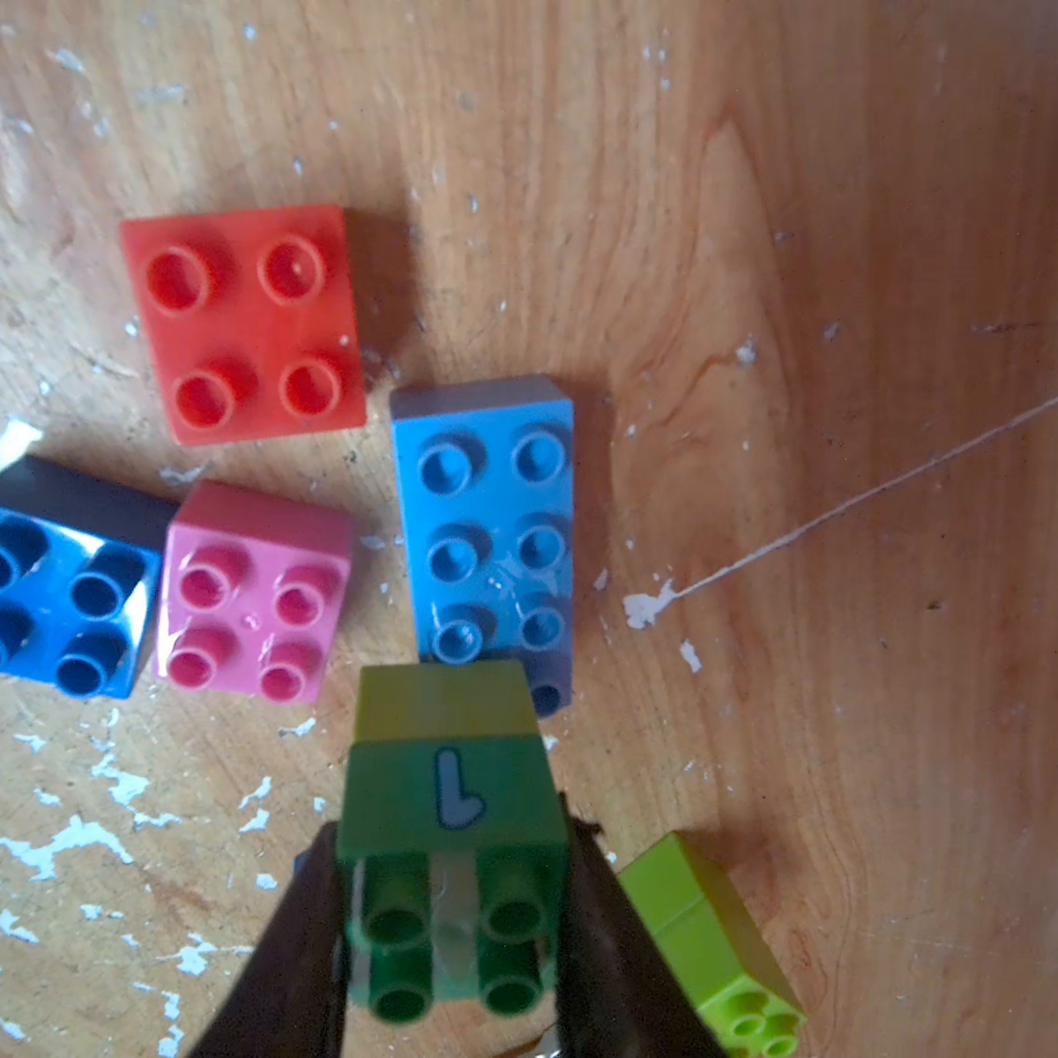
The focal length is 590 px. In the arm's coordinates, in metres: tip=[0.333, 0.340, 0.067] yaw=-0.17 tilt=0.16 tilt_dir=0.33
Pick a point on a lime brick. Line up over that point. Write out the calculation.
Lime brick: pixel (420, 703)
Where the gripper would land: (457, 857)
Error right in the image ≈ -0.005 m
Error up in the image ≈ 0.016 m
Image right, in the arm's axes = (cos(yaw), sin(yaw)) = (cos(-0.17), sin(-0.17)) = (0.986, -0.169)
Image up, in the arm's axes = (-sin(yaw), cos(yaw)) = (0.169, 0.986)
Move = error right × image right + error up × image up = -0.005 × (0.986, -0.169) + 0.016 × (0.169, 0.986) = (-0.002, 0.017) m
New position = tip + move = (0.333, 0.340) + (-0.002, 0.017) = (0.331, 0.357) m
Length of the move = √((-0.002)² + 0.017²) = 0.017 m
Lined up before the move (within 0.02 m)? 0.017 < 0.02, so yes
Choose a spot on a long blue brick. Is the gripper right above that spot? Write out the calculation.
Long blue brick: pixel (484, 438)
Where the gripper would land: (457, 857)
Error right in the image ≈ 0.008 m
Error up in the image ≈ 0.056 m
Image right, in the arm's axes = (cos(yaw), sin(yaw)) = (cos(-0.17), sin(-0.17)) = (0.986, -0.169)
Image up, in the arm's axes = (-sin(yaw), cos(yaw)) = (0.169, 0.986)
Move = error right × image right + error up × image up = 0.008 × (0.986, -0.169) + 0.056 × (0.169, 0.986) = (0.017, 0.054) m
New position = tip + move = (0.333, 0.340) + (0.017, 0.054) = (0.350, 0.394) m
Length of the move = √(0.017² + 0.054²) = 0.057 m
Lined up (within 0.02 m)? 0.057 ≥ 0.02, so no
